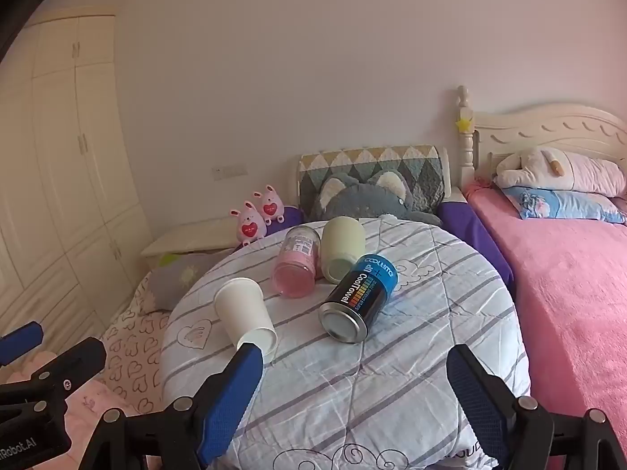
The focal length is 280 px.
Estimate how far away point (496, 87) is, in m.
0.985
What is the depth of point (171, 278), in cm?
115.2
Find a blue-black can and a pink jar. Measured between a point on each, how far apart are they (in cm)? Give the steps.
Blue-black can: pixel (347, 315), depth ≈ 30.3 cm
Pink jar: pixel (294, 270), depth ≈ 40.2 cm
Difference in the image plane ≈ 9.4 cm
Depth difference = 40.2 − 30.3 = 9.9 cm
Distance = √(difference in the image plane² + depth difference²) = √(9.4² + 9.9²) = 13.7 cm
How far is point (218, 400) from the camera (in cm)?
7.3
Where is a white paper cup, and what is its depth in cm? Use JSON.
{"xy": [240, 307], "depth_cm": 32.1}
